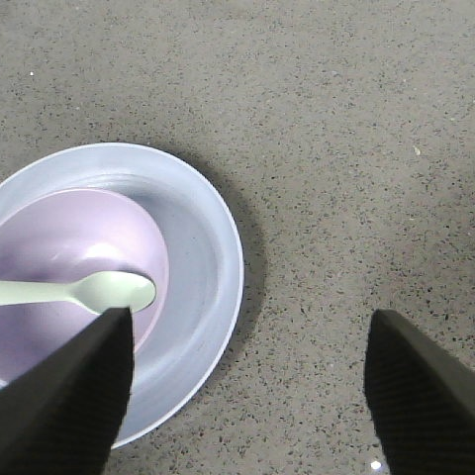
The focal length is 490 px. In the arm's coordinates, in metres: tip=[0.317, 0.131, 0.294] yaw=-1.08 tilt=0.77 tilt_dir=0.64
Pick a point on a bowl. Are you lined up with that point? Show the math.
Bowl: at (69, 235)
Spot straight below the gripper: (292, 395)
Error right in the image ≈ -0.160 m
Error up in the image ≈ 0.108 m
Image right, in the arm's axes = (cos(yaw), sin(yaw)) = (cos(-1.08), sin(-1.08)) = (0.471, -0.882)
Image up, in the arm's axes = (-sin(yaw), cos(yaw)) = (0.882, 0.471)
Move = error right × image right + error up × image up = -0.160 × (0.471, -0.882) + 0.108 × (0.882, 0.471) = (0.020, 0.192) m
Goal = tip + move = (0.317, 0.131) + (0.020, 0.192) = (0.337, 0.323) m
Length of the move = √(0.020² + 0.192²) = 0.193 m
Lined up (within 0.02 m)? 0.193 ≥ 0.02, so no
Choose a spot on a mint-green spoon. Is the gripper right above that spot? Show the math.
Mint-green spoon: at (102, 291)
Spot straight below the gripper: (292, 395)
Error right in the image ≈ -0.128 m
Error up in the image ≈ 0.065 m
Image right, in the arm's axes = (cos(yaw), sin(yaw)) = (cos(-1.08), sin(-1.08)) = (0.471, -0.882)
Image up, in the arm's axes = (-sin(yaw), cos(yaw)) = (0.882, 0.471)
Move = error right × image right + error up × image up = -0.128 × (0.471, -0.882) + 0.065 × (0.882, 0.471) = (-0.003, 0.144) m
Goal = tip + move = (0.317, 0.131) + (-0.003, 0.144) = (0.314, 0.275) m
Length of the move = √((-0.003)² + 0.144²) = 0.144 m
Lined up (within 0.02 m)? 0.144 ≥ 0.02, so no
